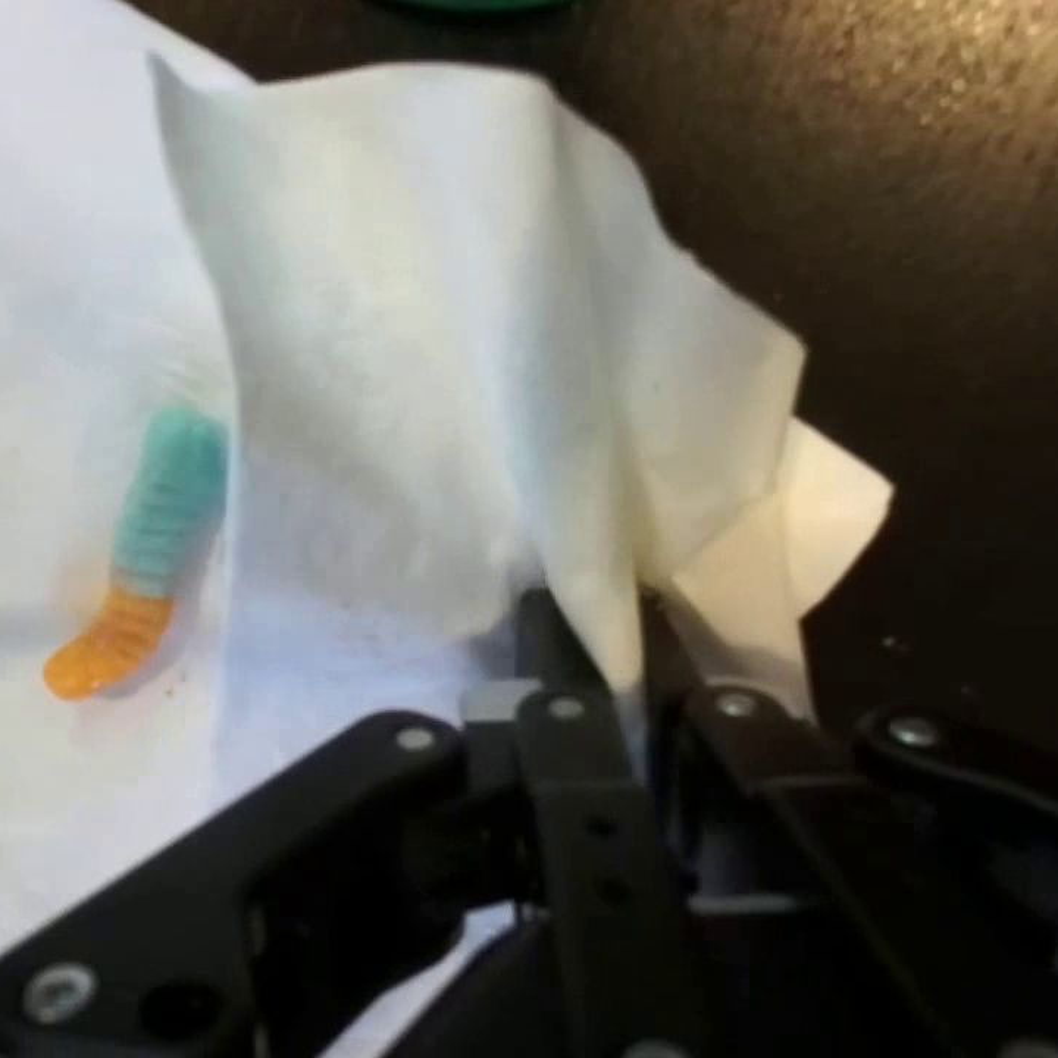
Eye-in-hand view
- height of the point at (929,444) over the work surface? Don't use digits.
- zero inches
